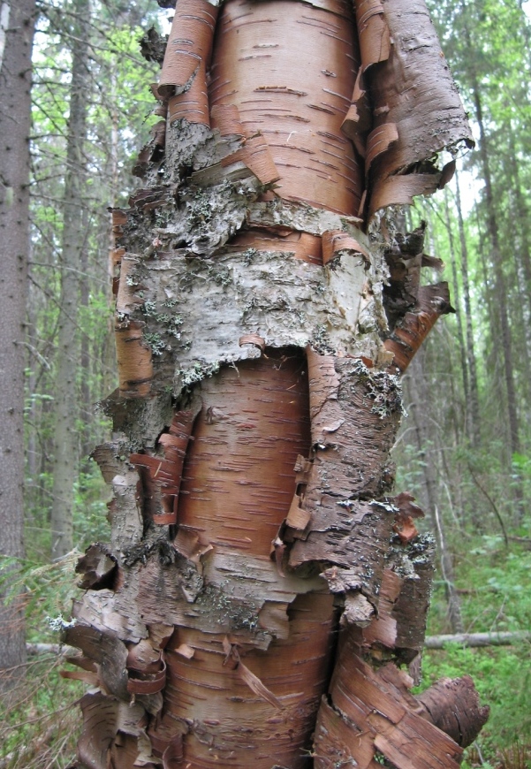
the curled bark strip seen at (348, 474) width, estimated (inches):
3.4
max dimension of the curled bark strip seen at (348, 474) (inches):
11.8
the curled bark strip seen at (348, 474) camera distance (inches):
36.8
